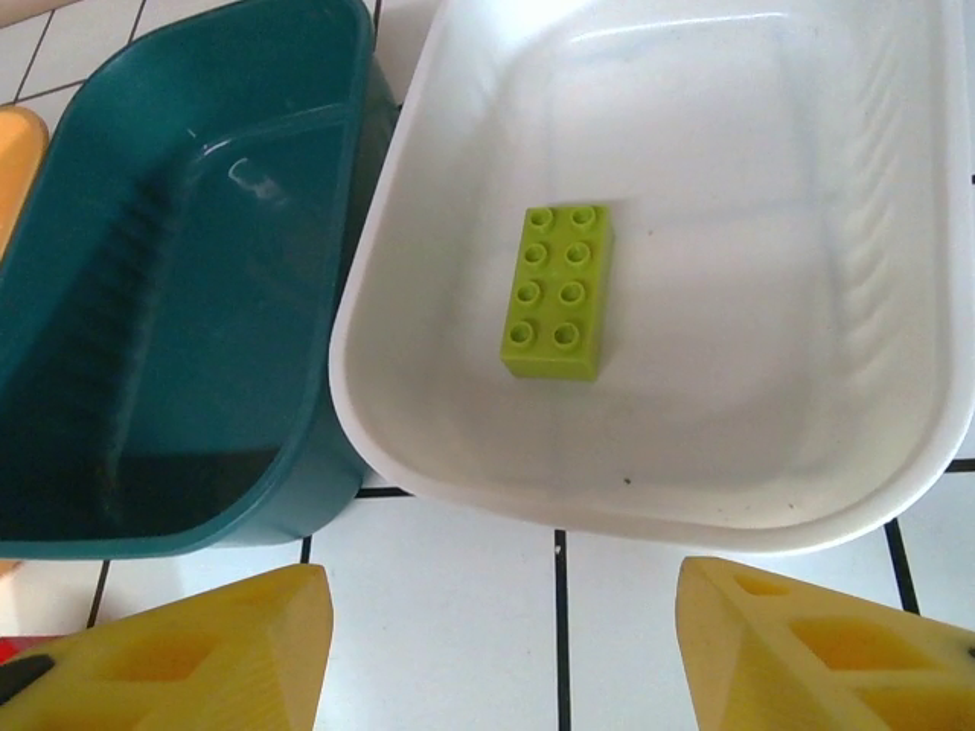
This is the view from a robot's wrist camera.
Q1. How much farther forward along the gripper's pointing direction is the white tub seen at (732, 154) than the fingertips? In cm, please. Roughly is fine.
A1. 18

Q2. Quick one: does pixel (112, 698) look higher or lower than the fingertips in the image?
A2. lower

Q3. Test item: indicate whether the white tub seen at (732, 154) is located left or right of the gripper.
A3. right

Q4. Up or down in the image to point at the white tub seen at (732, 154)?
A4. up

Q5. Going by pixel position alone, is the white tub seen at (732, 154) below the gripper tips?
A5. no

